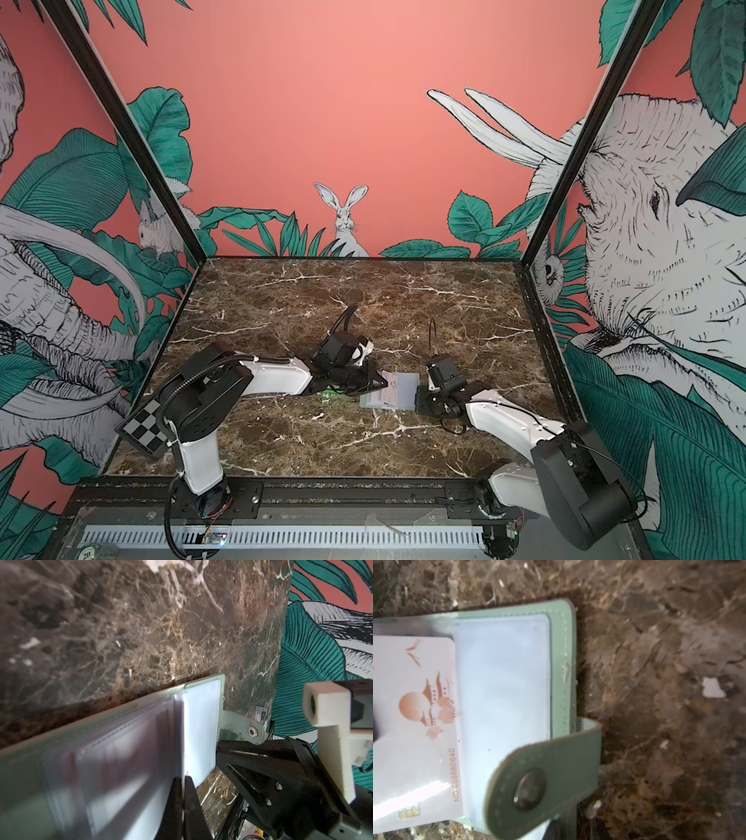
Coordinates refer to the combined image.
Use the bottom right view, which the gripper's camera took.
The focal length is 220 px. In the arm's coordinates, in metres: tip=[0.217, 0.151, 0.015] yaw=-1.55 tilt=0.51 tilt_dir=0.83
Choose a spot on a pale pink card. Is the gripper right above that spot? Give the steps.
Pale pink card: pixel (399, 724)
Going straight down, the gripper lands at: (571, 832)
Error right in the picture ~ -0.080 m
Error up in the picture ~ 0.042 m
Picture right, in the arm's axes = (cos(yaw), sin(yaw)) = (cos(-1.55), sin(-1.55)) = (0.021, -1.000)
Picture up, in the arm's axes = (-sin(yaw), cos(yaw)) = (1.000, 0.021)
Move = error right * picture right + error up * picture up = -0.080 * (0.021, -1.000) + 0.042 * (1.000, 0.021) = (0.040, 0.081) m
Goal = tip + move = (0.217, 0.151) + (0.040, 0.081) = (0.257, 0.232) m
Distance to move = sqrt(0.040**2 + 0.081**2) = 0.090 m
Lined up (within 0.02 m)? 0.090 >= 0.02, so no
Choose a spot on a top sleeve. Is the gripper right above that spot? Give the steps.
Top sleeve: pixel (503, 689)
Going straight down, the gripper lands at: (571, 832)
Error right in the picture ~ -0.030 m
Error up in the picture ~ 0.057 m
Picture right, in the arm's axes = (cos(yaw), sin(yaw)) = (cos(-1.55), sin(-1.55)) = (0.021, -1.000)
Picture up, in the arm's axes = (-sin(yaw), cos(yaw)) = (1.000, 0.021)
Move = error right * picture right + error up * picture up = -0.030 * (0.021, -1.000) + 0.057 * (1.000, 0.021) = (0.056, 0.031) m
Goal = tip + move = (0.217, 0.151) + (0.056, 0.031) = (0.273, 0.182) m
Distance to move = sqrt(0.056**2 + 0.031**2) = 0.064 m
Lined up (within 0.02 m)? 0.064 >= 0.02, so no
